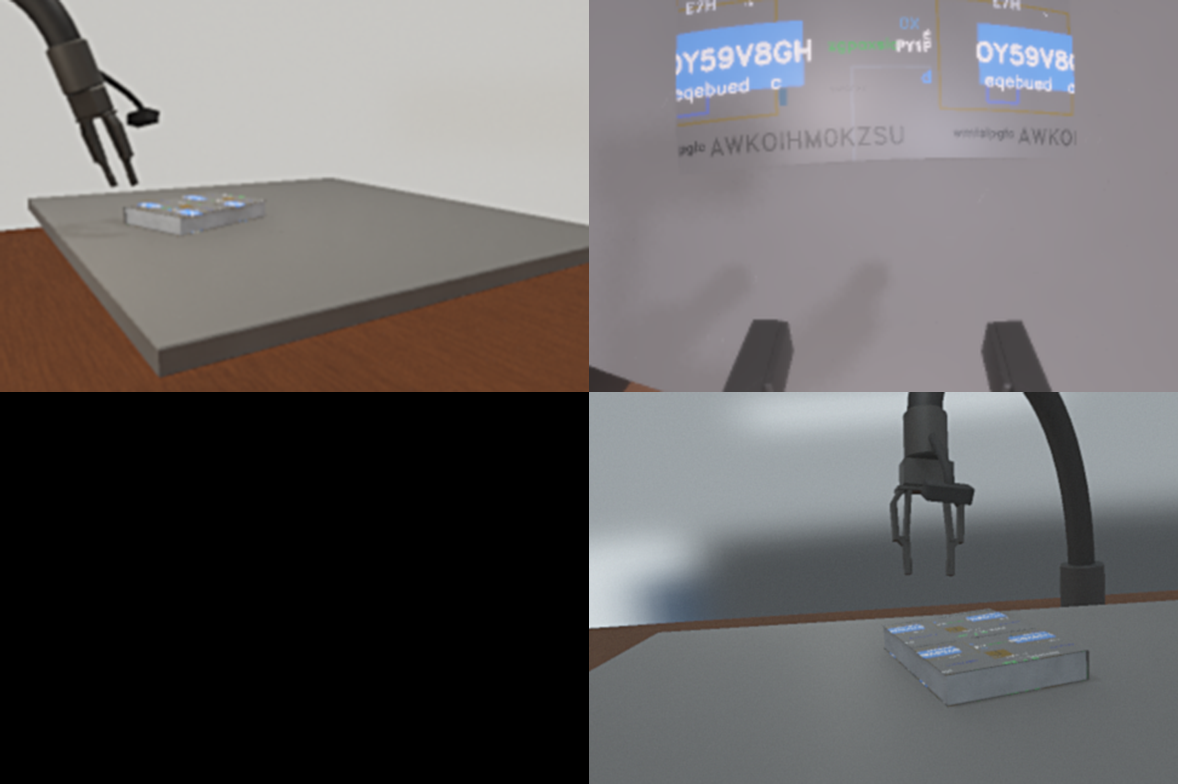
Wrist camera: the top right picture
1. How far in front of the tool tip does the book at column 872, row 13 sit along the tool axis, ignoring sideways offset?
0.079m
